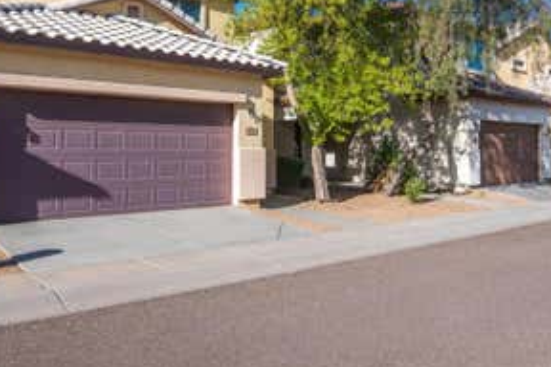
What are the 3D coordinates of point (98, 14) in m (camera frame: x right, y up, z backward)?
(-4.82, 4.63, -15.36)

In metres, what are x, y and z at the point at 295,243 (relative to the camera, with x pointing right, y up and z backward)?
(0.37, -1.07, -10.62)

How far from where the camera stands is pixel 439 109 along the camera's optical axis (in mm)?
20208

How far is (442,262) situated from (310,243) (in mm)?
2479

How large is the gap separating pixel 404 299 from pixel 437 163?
14.6 meters

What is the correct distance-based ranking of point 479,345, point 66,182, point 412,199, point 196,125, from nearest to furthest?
point 479,345 < point 66,182 < point 196,125 < point 412,199

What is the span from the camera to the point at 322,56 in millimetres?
15506

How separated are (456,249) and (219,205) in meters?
5.77

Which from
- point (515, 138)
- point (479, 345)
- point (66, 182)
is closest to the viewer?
point (479, 345)

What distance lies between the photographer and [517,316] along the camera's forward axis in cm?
624

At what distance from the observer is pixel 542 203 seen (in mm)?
18747

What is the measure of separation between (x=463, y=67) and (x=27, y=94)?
509 inches

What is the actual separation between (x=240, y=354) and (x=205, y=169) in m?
8.84

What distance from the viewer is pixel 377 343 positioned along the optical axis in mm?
5393

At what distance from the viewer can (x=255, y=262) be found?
9.02 metres

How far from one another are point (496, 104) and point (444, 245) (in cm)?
1273

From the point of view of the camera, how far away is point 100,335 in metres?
5.58

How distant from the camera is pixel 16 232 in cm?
1015

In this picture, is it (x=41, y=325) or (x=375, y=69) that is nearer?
(x=41, y=325)

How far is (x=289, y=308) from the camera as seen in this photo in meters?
6.52

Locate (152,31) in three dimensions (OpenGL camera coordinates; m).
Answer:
(-3.09, 3.83, -14.16)

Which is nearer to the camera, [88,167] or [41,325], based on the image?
[41,325]

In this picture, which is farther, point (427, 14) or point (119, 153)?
point (427, 14)
